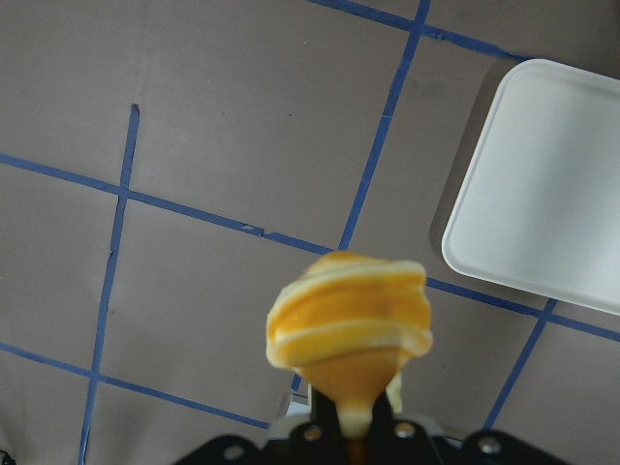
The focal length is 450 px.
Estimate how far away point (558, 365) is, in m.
0.513
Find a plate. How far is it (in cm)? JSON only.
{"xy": [533, 227], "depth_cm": 46.6}
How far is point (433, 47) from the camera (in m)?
0.423
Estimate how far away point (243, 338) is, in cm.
52.9
